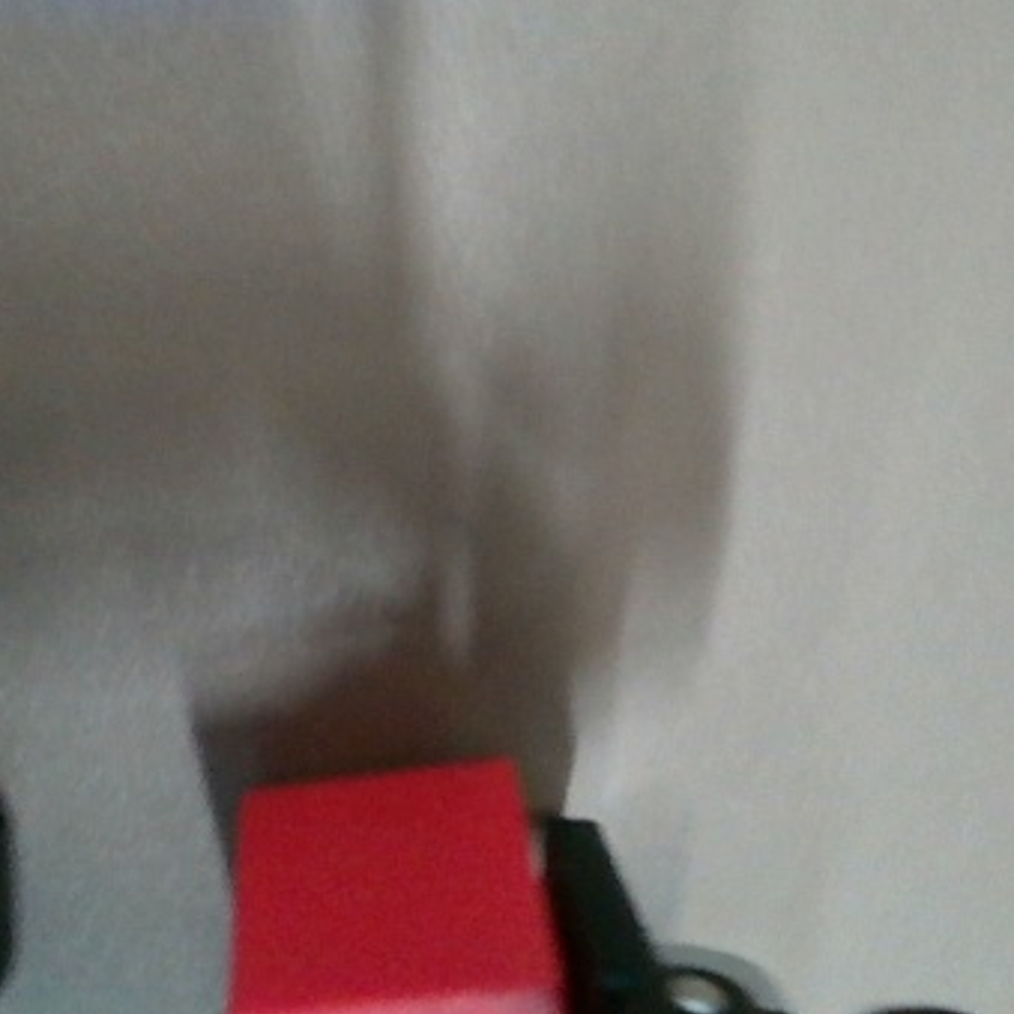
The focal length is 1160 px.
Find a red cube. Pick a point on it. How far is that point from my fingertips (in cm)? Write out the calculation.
Where the fingertips would meet: at (274, 911), depth ≈ 16.4 cm
Red cube: at (393, 946), depth ≈ 12.2 cm
Ahead = object depth - fingertip depth = 12.2 - 16.4 = -4.2 cm
Right of the fingertips ≈ 1.5 cm
Down from the fingertips ≈ -1.2 cm
Total distance = sqrt(ahead^2 + right^2 + down^2) = sqrt((-4.2)^2 + 1.5^2 + (-1.2)^2) = 4.6 cm
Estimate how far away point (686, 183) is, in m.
0.12
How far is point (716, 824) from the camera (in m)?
0.16
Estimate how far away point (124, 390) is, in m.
0.13
